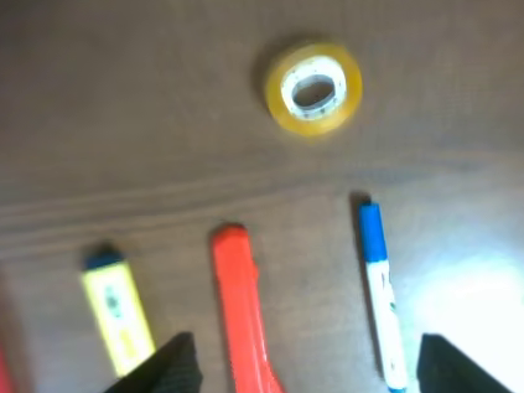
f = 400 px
Prompt: Let's figure out how wide the yellow tape roll @ (318, 63) is. (Unit: cm)
Response: The yellow tape roll @ (318, 63): about 5.9 centimetres.

Prompt: Estimate depth: the yellow tape roll @ (318, 63). (Unit: cm)
Response: About 23.5 centimetres from the camera.

